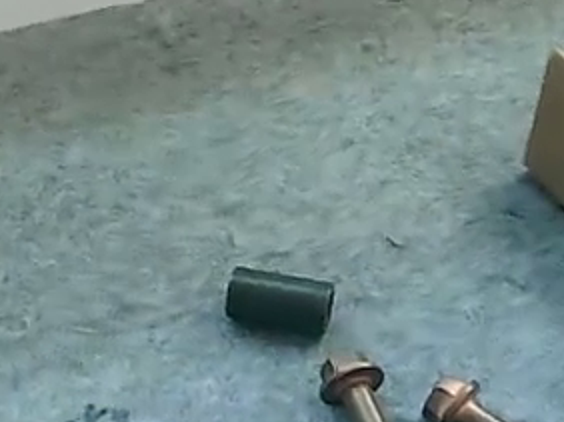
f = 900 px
Query: Find the depth of pixel (543,323). Answer in centimeters.
Result: 31.3 cm, roughly.
Query: Find the depth of pixel (155,365). Answer in centimeters.
Result: 29.7 cm, roughly.
Query: Find the depth of pixel (449,283). Answer in centimeters.
Result: 32.6 cm, roughly.
